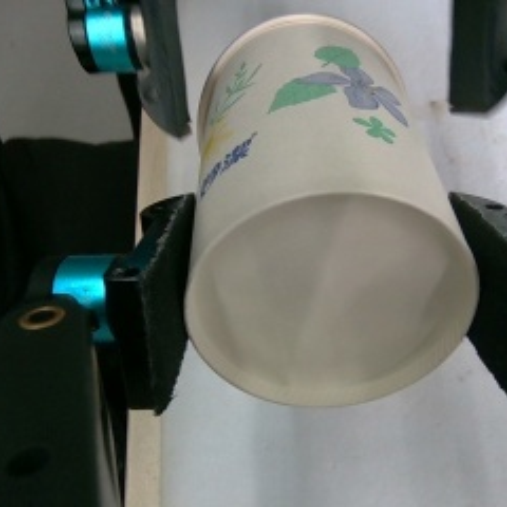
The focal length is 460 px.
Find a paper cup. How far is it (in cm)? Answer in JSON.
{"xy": [332, 290], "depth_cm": 8.0}
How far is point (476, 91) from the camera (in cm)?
11.9
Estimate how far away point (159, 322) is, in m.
0.08
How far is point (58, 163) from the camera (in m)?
0.34
